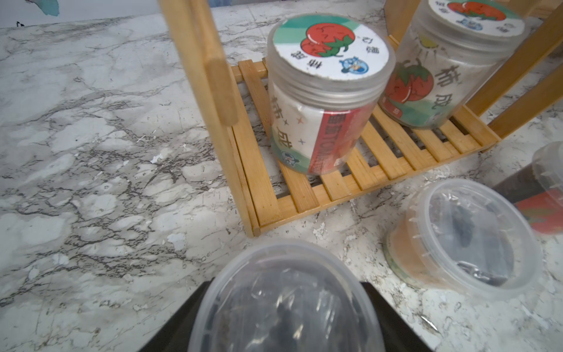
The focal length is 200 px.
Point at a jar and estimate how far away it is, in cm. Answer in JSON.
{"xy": [331, 61], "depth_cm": 11.8}
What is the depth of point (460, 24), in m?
0.15
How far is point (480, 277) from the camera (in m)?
0.11
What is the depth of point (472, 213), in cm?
12.8
